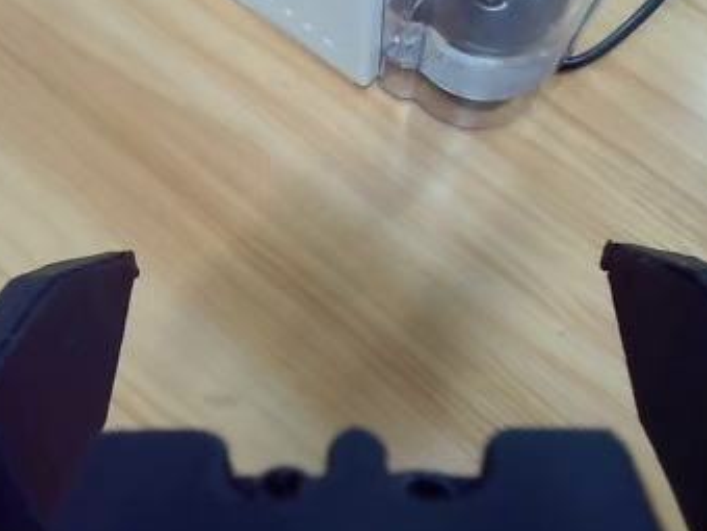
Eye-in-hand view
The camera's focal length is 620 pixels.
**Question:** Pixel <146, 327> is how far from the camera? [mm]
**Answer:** About 265 mm.

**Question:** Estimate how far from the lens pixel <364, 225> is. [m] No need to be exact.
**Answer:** About 0.28 m.

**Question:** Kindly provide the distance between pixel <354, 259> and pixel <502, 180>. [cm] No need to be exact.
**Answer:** About 8 cm.

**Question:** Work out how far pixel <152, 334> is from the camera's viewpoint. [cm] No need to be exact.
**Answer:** About 26 cm.

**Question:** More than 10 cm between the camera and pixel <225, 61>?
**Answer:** Yep.

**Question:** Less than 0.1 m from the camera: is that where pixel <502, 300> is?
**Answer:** Nope.

